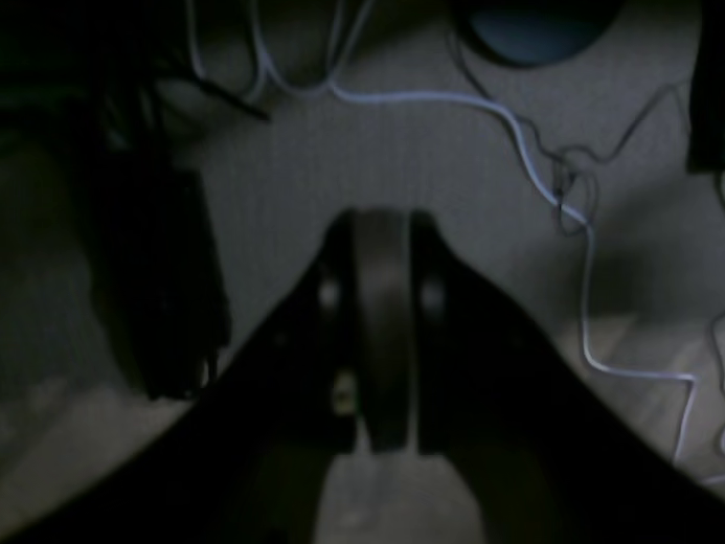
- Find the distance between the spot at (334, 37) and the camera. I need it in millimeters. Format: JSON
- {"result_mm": 305}
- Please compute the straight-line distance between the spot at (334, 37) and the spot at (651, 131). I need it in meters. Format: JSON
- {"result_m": 0.210}
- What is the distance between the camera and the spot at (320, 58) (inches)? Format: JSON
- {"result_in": 12.1}
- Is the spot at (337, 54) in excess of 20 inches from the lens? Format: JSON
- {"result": false}
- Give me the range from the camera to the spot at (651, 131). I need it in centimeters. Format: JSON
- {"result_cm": 36.1}
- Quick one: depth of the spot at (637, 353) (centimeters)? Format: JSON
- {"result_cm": 41.9}
